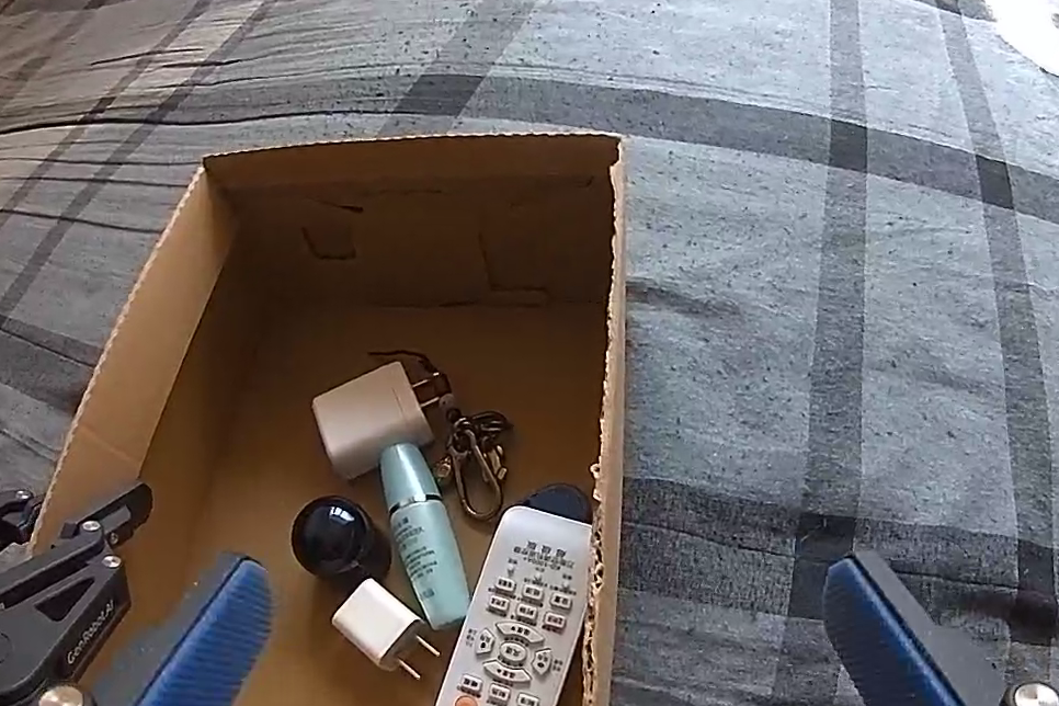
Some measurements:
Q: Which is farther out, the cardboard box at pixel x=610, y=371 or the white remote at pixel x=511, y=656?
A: white remote
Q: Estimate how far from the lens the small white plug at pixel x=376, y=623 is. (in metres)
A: 0.256
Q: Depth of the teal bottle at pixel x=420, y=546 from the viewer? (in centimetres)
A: 27.5
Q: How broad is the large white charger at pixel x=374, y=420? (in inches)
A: 2.0
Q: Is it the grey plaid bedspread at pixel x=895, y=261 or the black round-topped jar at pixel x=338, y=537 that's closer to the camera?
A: black round-topped jar
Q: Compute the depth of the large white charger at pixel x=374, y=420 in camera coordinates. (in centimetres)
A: 30.7
